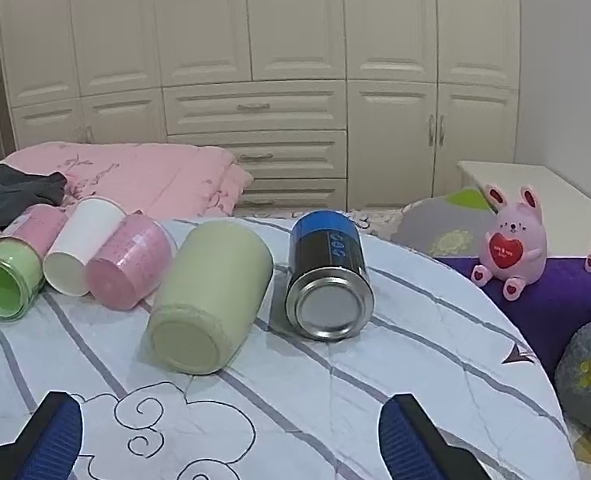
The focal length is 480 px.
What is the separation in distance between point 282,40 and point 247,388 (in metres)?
1.89

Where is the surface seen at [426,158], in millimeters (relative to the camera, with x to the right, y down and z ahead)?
(607, -374, 2129)

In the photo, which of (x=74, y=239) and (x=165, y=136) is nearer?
(x=74, y=239)

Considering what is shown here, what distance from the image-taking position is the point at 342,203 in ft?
7.31

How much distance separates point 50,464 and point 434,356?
301 mm

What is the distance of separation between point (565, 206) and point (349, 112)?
1042mm

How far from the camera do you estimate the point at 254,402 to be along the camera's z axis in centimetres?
29.8

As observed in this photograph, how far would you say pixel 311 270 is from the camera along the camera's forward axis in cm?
34.5

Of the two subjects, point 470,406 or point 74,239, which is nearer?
point 470,406

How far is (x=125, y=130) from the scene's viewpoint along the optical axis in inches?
83.16

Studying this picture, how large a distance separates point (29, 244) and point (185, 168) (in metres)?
1.09

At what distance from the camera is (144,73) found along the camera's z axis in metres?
2.00

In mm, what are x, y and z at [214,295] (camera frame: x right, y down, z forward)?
(-54, 37, 318)

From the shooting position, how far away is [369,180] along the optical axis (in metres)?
2.18

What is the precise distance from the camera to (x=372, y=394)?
11.95 inches

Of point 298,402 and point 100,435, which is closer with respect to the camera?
point 100,435

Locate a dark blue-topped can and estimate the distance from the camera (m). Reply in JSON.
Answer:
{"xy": [328, 275], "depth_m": 0.344}

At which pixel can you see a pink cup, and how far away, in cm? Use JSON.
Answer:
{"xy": [130, 271], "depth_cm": 38.3}

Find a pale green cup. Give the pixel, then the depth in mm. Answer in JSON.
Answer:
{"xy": [210, 297], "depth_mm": 315}

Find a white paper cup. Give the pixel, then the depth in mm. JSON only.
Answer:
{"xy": [82, 258], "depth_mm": 403}

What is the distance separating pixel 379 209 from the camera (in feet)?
7.32
